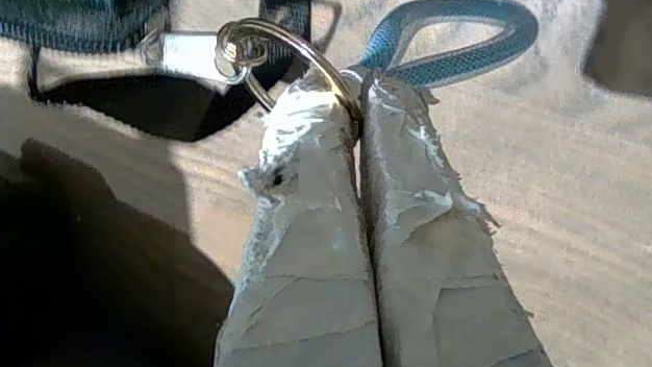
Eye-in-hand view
Would point column 422, row 360 be farther from the viewpoint than point column 27, row 167? True or false?
=> False
Which one is closer up, point column 172, row 190 or point column 595, row 179?
=> point column 595, row 179
Looking at this photo, is point column 580, row 140 farther from the camera than point column 11, row 118? True or false?
=> False
Please tell me the depth of point column 597, row 347 as seen from the camera. (in inches)
=> 13
Estimate the distance that separates point column 595, row 179 and point column 597, row 347. (in inches)
=> 4
